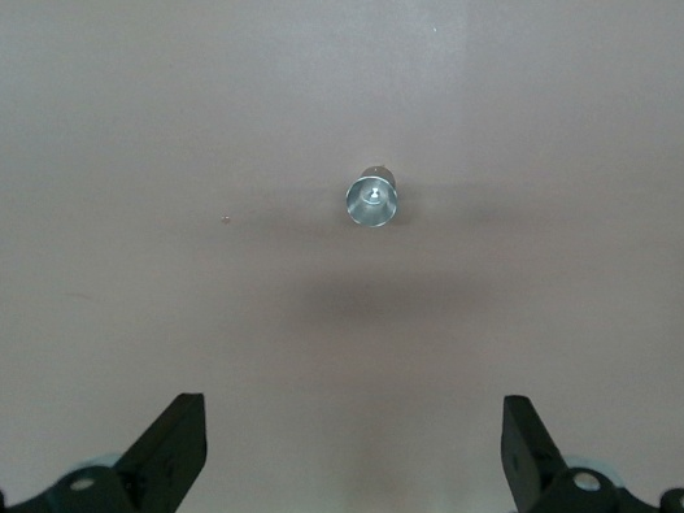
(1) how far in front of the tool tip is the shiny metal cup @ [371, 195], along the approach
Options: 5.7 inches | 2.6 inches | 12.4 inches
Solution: 12.4 inches
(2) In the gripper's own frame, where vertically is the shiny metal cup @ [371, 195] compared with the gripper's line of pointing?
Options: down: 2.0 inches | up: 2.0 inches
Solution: up: 2.0 inches
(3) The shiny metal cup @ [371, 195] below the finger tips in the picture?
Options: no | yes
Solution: no
